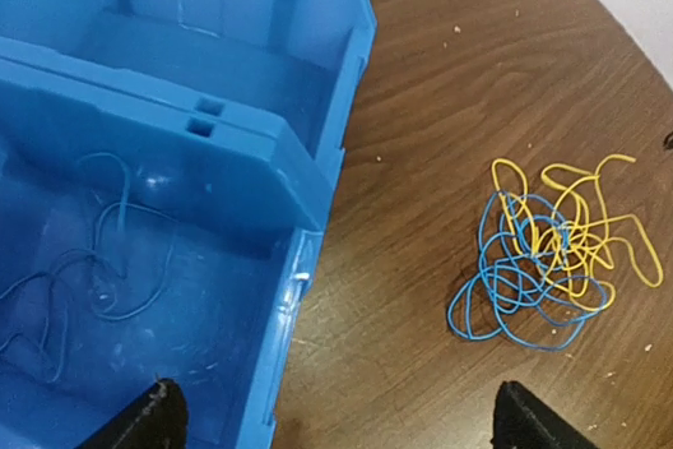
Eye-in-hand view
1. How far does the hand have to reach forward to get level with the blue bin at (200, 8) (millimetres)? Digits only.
263
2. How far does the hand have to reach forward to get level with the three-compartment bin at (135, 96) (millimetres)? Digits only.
102
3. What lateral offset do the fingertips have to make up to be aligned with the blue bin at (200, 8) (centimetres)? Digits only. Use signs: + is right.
-10.6
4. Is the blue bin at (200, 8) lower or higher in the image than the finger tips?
higher
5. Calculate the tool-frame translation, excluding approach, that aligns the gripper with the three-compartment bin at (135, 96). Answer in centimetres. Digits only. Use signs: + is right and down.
(-8.6, -5.3)
